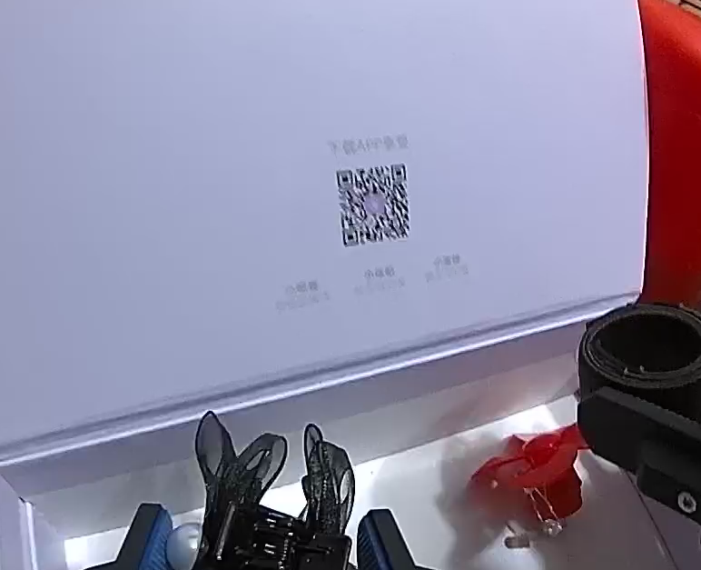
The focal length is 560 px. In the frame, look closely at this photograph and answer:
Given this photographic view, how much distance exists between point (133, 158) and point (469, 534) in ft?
0.513

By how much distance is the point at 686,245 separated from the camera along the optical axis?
0.193 m

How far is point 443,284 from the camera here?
153 mm

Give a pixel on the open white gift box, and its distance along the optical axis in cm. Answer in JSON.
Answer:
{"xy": [44, 490], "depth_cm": 12.8}

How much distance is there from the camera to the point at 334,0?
4.81 inches

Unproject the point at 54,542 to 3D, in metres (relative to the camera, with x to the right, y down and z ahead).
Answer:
(-0.089, 0.077, 0.139)

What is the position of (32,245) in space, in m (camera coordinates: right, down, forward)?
(-0.069, -0.011, 0.109)

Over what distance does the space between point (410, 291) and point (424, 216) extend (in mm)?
20

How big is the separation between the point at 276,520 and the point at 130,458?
0.049m

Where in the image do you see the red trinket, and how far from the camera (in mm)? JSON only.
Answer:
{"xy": [530, 476], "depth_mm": 173}

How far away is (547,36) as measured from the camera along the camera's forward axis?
14.7 centimetres

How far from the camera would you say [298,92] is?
0.408ft

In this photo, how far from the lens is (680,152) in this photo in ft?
0.570

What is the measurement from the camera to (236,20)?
11.5 cm

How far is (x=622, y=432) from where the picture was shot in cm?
11.8

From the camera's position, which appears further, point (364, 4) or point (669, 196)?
point (669, 196)

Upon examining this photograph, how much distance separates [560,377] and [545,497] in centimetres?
5.0

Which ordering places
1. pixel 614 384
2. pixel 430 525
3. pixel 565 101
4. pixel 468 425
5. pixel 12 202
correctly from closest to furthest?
pixel 12 202, pixel 614 384, pixel 565 101, pixel 430 525, pixel 468 425

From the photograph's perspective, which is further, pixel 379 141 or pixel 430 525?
pixel 430 525
